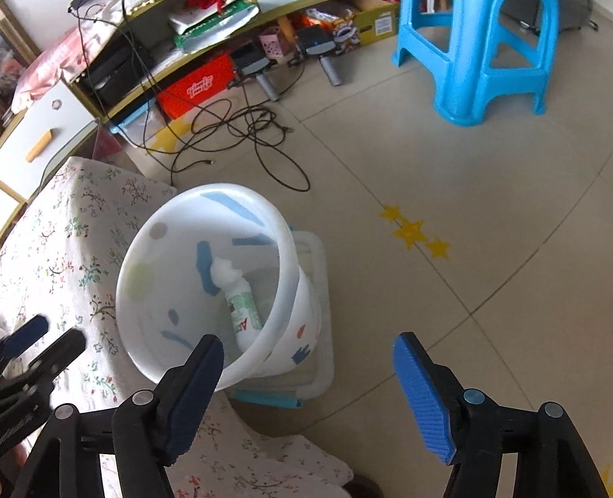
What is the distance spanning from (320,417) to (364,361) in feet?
0.392

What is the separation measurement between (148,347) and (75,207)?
22.8 cm

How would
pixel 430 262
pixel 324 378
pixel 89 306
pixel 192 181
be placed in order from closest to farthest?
pixel 89 306 < pixel 324 378 < pixel 430 262 < pixel 192 181

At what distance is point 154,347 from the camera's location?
21.9cm

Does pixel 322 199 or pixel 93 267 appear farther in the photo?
pixel 322 199

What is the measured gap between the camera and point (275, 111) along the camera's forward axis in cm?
64.3

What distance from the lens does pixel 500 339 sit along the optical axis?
0.369 metres

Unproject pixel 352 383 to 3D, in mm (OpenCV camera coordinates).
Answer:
(73, 214, 389)

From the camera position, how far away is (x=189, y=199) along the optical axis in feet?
0.858

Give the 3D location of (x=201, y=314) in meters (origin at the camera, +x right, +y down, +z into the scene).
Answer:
(-0.132, 0.082, 0.315)

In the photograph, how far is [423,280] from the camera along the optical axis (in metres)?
0.422

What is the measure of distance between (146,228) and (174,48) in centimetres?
65.3

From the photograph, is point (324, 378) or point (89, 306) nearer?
point (89, 306)

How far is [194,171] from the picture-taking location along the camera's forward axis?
0.622 meters

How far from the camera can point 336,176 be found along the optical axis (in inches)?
20.88

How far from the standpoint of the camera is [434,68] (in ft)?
1.510

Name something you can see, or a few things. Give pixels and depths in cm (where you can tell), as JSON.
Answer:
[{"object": "clear tray", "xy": [320, 349]}, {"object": "tiled floor", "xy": [469, 180], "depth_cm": 47.4}]

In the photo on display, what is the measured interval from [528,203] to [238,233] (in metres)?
0.583
